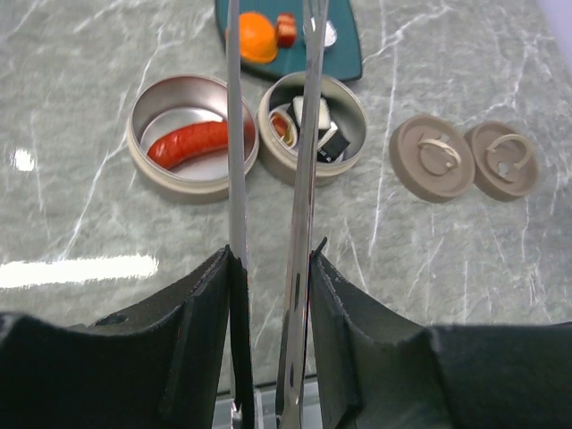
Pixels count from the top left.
* **foreground pick, the spot at pixel (211, 214) vs the spot at pixel (203, 403):** The spot at pixel (203, 403).
* **the spot at pixel (22, 303) z-depth:** 27cm.
* **estimated depth of the spot at pixel (571, 179):** 53cm.
* **measured depth of the spot at pixel (557, 148):** 55cm.
* **the spot at pixel (70, 237) range from camera:** 30cm.
* **camera depth of the spot at pixel (458, 143):** 46cm.
* **straight-line distance the spot at pixel (70, 237) to the spot at pixel (557, 148):** 67cm.
* **d(the spot at pixel (458, 143), the spot at pixel (203, 403)):** 46cm.
